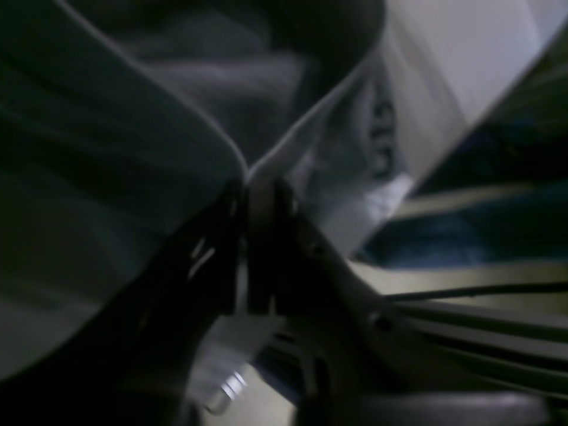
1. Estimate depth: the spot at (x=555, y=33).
48.9 cm
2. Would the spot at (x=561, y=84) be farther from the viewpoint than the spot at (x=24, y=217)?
yep
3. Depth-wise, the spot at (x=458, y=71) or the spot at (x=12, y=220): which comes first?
the spot at (x=12, y=220)
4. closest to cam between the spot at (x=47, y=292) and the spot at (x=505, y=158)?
the spot at (x=47, y=292)
